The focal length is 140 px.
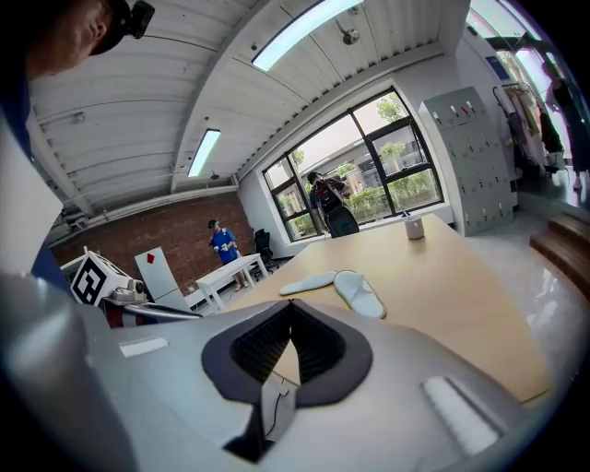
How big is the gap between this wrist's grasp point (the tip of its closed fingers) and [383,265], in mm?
498

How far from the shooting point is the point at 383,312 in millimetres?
269

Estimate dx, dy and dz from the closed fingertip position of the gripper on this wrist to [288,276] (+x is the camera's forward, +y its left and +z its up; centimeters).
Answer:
(64.2, 2.7, -19.7)

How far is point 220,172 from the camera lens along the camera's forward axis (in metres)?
3.213

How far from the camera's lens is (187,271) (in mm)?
2649

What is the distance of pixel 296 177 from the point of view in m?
3.069

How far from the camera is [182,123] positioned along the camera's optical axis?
1.284 metres

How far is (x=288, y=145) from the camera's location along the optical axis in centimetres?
273.0

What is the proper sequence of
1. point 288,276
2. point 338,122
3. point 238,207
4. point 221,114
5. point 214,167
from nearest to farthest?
point 288,276, point 221,114, point 338,122, point 214,167, point 238,207

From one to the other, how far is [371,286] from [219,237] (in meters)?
2.928

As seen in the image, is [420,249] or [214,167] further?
[214,167]

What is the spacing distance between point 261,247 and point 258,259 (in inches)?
62.47

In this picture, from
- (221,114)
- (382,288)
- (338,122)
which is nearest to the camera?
(382,288)

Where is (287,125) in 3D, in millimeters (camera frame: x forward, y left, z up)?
(2367, 138, 2107)

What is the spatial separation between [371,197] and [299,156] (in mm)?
1834

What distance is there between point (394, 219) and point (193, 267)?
4.278 meters

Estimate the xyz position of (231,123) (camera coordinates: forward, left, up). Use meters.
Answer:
(1.807, 1.014, 1.751)

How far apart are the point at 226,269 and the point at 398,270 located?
1.805 m

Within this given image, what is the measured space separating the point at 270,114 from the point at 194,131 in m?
1.270

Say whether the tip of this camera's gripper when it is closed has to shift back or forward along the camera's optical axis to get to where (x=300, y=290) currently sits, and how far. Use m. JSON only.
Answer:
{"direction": "forward", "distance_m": 0.426}

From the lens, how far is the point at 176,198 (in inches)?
101.53

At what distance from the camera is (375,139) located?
2001 mm

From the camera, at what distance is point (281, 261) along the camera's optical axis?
152.01 inches

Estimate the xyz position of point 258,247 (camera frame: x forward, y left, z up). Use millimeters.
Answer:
(3475, 914, -417)

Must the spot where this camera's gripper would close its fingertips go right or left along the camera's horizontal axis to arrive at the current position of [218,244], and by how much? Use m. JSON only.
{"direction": "left", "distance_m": 1.560}

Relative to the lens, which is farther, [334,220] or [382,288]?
[334,220]

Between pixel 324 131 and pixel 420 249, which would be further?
pixel 324 131
